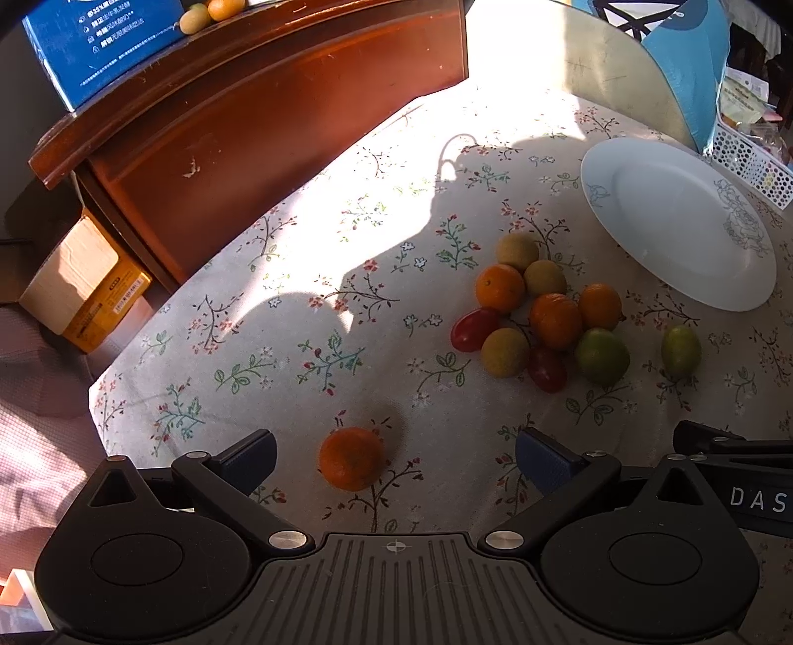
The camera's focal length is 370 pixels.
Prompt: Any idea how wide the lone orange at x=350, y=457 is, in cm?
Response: 3.2 cm.

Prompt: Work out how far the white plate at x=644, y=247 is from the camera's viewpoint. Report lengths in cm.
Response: 21.6 cm.

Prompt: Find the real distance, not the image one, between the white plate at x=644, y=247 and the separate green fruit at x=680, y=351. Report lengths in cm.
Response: 8.9 cm.

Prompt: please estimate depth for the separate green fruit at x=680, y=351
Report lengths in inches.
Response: 6.6 in.

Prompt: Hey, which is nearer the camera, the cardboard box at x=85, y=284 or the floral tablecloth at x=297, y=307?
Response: The floral tablecloth.

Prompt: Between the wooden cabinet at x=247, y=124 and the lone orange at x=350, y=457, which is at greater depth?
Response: The wooden cabinet.

